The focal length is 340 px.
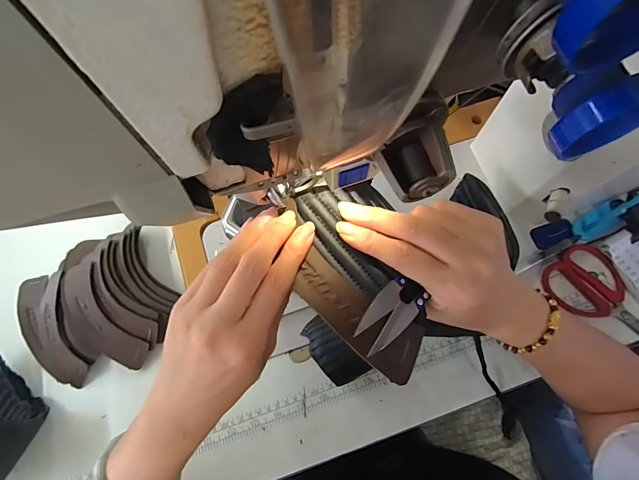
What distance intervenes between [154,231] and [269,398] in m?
0.262

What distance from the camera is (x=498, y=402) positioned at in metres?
0.508

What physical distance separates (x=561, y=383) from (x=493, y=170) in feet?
0.802

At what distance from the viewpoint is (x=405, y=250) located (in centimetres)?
20.3

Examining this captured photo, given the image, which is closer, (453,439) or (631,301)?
(631,301)

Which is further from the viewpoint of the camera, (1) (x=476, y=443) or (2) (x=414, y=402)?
(1) (x=476, y=443)

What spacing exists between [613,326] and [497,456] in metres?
0.235

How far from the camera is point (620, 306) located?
1.210ft

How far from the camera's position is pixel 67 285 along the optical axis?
394 mm

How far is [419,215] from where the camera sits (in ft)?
0.685

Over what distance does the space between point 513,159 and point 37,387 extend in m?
0.580

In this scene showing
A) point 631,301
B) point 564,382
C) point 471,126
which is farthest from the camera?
point 471,126

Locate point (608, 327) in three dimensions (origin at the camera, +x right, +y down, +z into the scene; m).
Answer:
(0.319, 0.097, 0.370)

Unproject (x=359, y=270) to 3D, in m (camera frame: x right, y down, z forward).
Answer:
(0.026, 0.020, 0.223)

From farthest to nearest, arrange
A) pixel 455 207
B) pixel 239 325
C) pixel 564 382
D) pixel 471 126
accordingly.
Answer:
pixel 471 126
pixel 564 382
pixel 455 207
pixel 239 325

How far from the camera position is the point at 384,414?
35.1 cm

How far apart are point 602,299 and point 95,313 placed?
0.559m

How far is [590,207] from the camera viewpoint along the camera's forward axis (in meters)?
0.415

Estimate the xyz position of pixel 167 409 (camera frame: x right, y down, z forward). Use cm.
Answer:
(-9.3, 10.4, 20.9)

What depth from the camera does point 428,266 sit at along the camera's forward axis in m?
0.199

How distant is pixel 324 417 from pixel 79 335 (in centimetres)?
27.8

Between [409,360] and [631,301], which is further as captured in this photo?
[631,301]

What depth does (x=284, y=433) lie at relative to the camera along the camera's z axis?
34.8 centimetres
